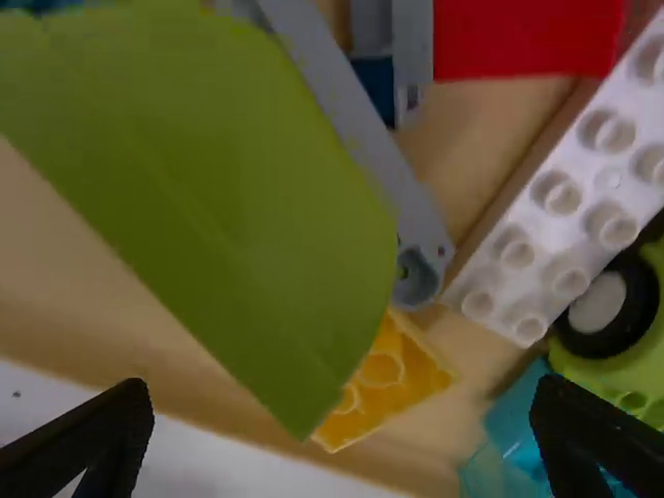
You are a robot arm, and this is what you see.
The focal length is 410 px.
[request] How much distance separates the camera from the white studded brick @ (560, 195)? I need it in centimeters. No need to be exact. Number only.
[reply] 9
[request] Ranking point (388, 72) and the yellow brick @ (384, 386) by distance from the camera, which comes out farther?
[reply] yellow brick @ (384, 386)
[request] Checking: how far is point (385, 45) from my camera right now? I need it in centimeters. No need to be exact. Number only.
[reply] 8
[request] Less than 20 centimeters between the lens and the teal block @ (508, 434)?
[reply] yes
[request] I'd like the distance from the camera to point (60, 249). I need it in centimeters. No need to be exact. Number only.
[reply] 13
